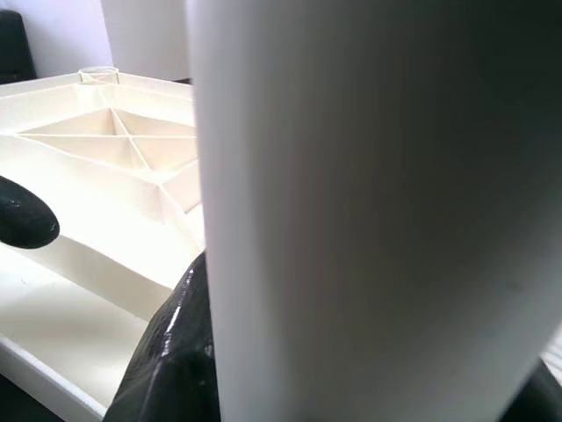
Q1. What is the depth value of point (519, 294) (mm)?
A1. I'd estimate 70 mm.

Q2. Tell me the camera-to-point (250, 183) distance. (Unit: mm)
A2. Somewhere near 68 mm.

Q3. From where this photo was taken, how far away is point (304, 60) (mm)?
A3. The camera is 60 mm from point (304, 60).

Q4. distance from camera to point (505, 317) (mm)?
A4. About 73 mm from the camera.

